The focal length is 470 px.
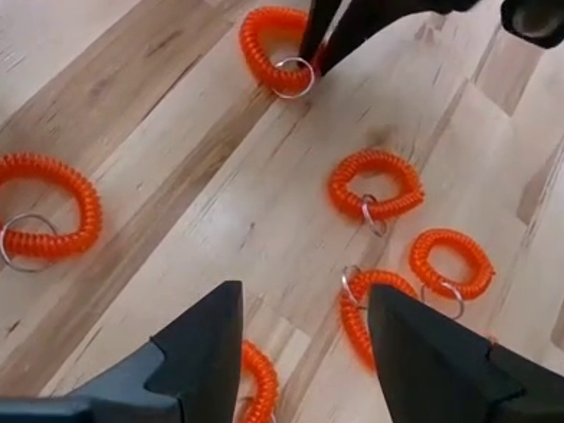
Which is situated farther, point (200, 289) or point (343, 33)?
point (343, 33)

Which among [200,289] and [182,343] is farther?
[200,289]

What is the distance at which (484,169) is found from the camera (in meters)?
0.308

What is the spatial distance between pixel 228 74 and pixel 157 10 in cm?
5.0

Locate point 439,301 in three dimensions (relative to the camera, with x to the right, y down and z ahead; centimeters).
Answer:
(8.9, 5.1, 26.3)

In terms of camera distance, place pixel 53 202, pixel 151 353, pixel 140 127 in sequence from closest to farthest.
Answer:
1. pixel 151 353
2. pixel 53 202
3. pixel 140 127

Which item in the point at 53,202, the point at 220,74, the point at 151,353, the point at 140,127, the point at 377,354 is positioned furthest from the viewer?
the point at 220,74

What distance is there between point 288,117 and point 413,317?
0.632ft

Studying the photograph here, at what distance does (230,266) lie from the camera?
22.9 cm

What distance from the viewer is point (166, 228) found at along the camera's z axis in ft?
0.729

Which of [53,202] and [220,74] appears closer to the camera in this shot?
[53,202]

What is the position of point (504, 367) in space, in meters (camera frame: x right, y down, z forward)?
(0.032, 0.023, 0.067)

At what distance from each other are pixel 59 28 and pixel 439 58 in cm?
23.5

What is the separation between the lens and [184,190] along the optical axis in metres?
0.231

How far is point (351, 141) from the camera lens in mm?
275

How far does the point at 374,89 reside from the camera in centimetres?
29.2

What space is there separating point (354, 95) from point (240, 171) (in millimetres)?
91

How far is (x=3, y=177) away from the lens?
0.200 meters

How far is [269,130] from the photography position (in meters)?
0.257

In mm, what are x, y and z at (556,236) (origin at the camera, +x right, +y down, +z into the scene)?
(185, 17, 316)

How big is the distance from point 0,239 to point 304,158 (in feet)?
0.501

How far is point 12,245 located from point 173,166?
0.263 feet

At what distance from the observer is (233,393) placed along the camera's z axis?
90 millimetres
